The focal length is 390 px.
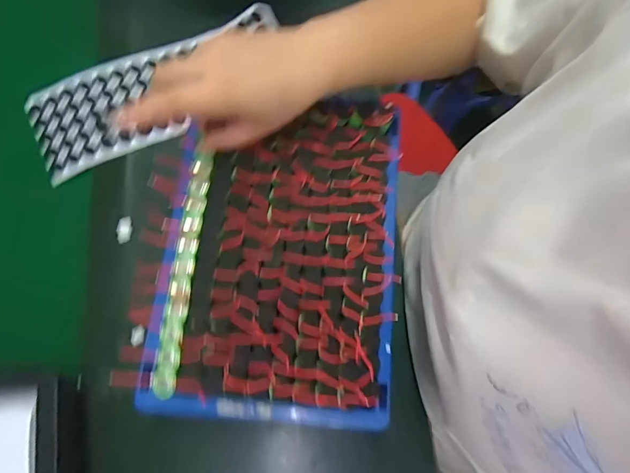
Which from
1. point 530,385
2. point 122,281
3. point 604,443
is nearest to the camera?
point 604,443

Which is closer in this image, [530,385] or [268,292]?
[530,385]

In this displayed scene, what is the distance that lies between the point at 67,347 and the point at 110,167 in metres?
0.189

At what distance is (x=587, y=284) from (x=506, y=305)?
0.046 meters

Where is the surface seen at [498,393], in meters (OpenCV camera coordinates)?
(0.115, 0.098, 0.243)

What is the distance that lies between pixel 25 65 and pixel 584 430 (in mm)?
924

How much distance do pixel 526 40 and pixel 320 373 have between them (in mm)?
302

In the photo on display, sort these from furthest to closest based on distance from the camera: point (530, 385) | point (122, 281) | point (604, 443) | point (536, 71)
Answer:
point (122, 281)
point (536, 71)
point (530, 385)
point (604, 443)

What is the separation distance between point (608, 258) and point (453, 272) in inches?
3.63

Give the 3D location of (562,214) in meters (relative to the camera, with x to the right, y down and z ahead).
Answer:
(0.143, -0.013, 0.225)

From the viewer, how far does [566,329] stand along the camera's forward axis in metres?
0.219

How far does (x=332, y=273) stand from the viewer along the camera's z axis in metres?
0.329

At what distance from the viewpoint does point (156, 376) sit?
0.302 metres

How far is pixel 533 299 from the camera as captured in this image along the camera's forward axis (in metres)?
0.234

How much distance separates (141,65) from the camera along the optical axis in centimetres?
45.6

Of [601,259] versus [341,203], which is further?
[341,203]

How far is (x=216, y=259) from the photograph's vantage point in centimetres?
32.4

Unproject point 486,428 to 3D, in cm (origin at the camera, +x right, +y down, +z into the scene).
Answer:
(11.2, 12.5, 25.3)

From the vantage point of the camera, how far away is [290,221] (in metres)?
0.336

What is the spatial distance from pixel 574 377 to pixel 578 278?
0.176 ft

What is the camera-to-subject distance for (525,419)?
0.749 ft

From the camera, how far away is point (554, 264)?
0.227m

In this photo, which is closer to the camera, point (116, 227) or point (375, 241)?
point (375, 241)
